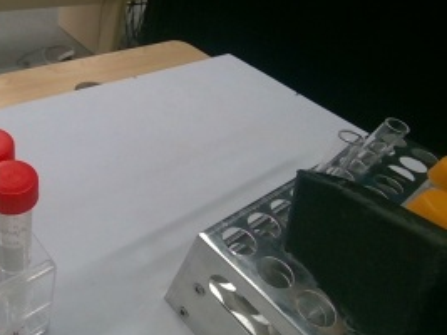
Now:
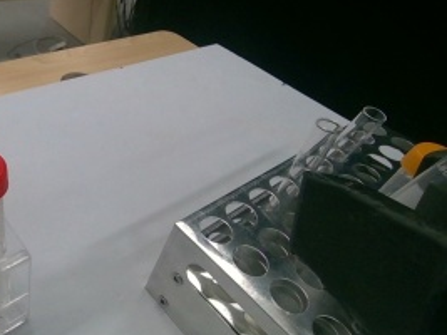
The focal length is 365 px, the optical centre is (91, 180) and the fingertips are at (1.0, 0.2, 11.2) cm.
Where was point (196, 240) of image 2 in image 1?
[220, 251]
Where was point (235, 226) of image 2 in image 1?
[257, 238]
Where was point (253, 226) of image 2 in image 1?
[275, 238]
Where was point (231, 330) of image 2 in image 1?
out of view
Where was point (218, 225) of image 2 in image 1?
[239, 235]
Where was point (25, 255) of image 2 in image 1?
[50, 265]
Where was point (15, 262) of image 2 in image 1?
[40, 272]
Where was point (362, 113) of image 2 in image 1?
[384, 124]
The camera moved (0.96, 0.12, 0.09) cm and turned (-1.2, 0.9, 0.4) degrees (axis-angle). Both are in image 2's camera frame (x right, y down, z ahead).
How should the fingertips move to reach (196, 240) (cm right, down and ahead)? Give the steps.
Match in image 1: (220, 251)
Lens distortion: small
Corrected for the turn = (220, 251) rotated by (1.2, -0.9, -0.4) degrees = (214, 242)
Parallax in x = 214 - 196 = 18 px
Pixels from centre = 214 - 91 = 123 px
Depth = (focal length × move right - pixels from centre × move ahead) / parallax = (365 × 0.96 - 123 × 0.09) / 18 = (350.4 - 11.07) / 18 = 339.33 / 18 = 18.9 cm
Right of the camera = (x - centre x) × depth / focal length = (196 - 91) × 18.9 / 365 = 5.4 cm
Down from the camera = (y - centre y) × depth / focal length = (240 - 180) × 18.9 / 365 = 3.1 cm
From the fingertips = (right, down, depth) - fingertips = (5.4, 3.1, 18.9) - (1.0, 0.2, 11.2) = (4.4, 2.9, 7.7) cm
Would closing now pinch that exact spot? no
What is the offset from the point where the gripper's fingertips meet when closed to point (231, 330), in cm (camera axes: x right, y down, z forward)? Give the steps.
Match in image 1: out of view, so can't triangulate
Depth by eye ≈ 19.4 cm
Right of the camera = (x - centre x) × depth / focal length = (231 - 91) × 19.4 / 365 = 7.4 cm
Down from the camera = (y - centre y) × depth / focal length = (330 - 180) × 19.4 / 365 = 8.0 cm
From the fingertips = (right, down, depth) - fingertips = (7.4, 8.0, 19.4) - (1.0, 0.2, 11.2) = (6.4, 7.8, 8.2) cm
Would closing now pinch that exact spot? no
